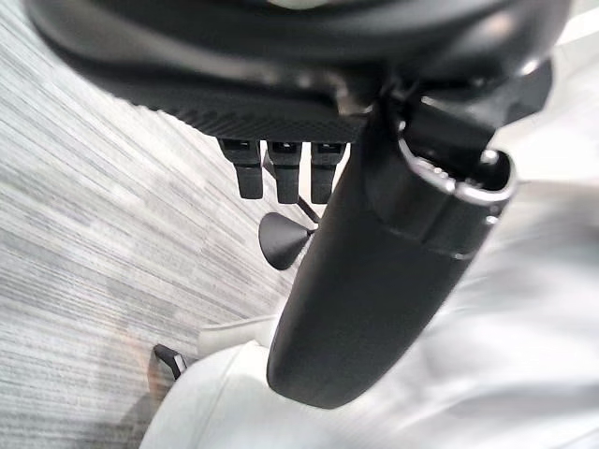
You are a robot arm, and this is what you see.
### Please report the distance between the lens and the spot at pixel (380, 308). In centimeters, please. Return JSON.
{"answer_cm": 7.2}

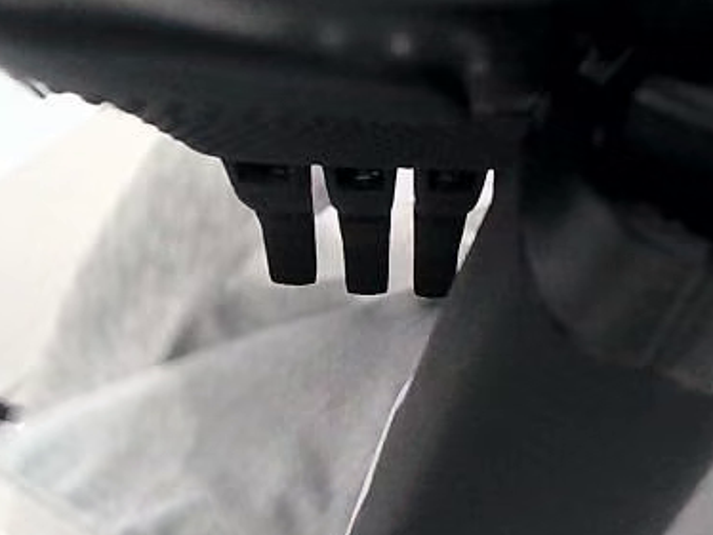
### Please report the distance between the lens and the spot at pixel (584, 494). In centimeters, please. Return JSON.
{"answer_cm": 6.8}

